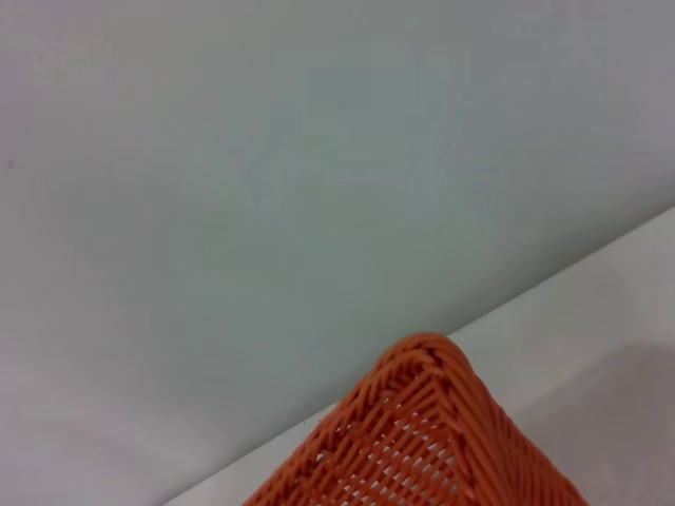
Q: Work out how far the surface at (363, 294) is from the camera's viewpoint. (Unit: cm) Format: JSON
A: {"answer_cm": 43.3}
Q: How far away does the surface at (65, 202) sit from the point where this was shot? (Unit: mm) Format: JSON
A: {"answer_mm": 368}
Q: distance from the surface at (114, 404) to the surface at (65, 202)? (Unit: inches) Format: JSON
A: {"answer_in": 8.1}
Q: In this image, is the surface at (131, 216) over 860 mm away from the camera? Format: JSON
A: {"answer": false}
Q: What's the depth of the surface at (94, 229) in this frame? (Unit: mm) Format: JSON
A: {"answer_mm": 383}
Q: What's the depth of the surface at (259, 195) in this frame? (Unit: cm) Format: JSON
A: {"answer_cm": 36.9}
